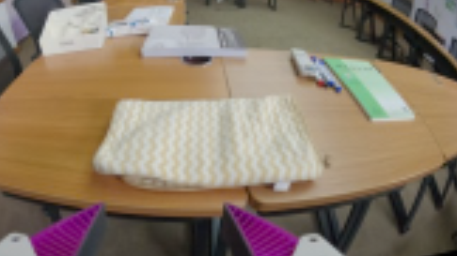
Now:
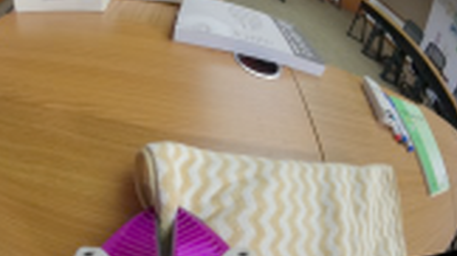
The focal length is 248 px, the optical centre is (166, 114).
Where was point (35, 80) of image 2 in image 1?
[65, 88]
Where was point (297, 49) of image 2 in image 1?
[227, 44]
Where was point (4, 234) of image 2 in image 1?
[53, 148]
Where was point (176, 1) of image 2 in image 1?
[146, 32]
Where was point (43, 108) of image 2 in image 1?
[72, 99]
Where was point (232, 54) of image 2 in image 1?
[179, 58]
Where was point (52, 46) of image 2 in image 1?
[72, 71]
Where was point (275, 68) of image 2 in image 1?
[208, 60]
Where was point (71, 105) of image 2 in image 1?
[86, 95]
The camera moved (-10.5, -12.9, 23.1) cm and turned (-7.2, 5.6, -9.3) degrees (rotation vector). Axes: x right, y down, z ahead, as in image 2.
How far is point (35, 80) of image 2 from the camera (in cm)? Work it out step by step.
Same point in image 1: (65, 88)
Lens distortion: too large to triangulate
Estimated depth ≈ 29.1 cm
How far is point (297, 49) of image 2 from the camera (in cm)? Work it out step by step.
Same point in image 1: (227, 44)
Lens distortion: too large to triangulate
Estimated depth ≈ 40.4 cm
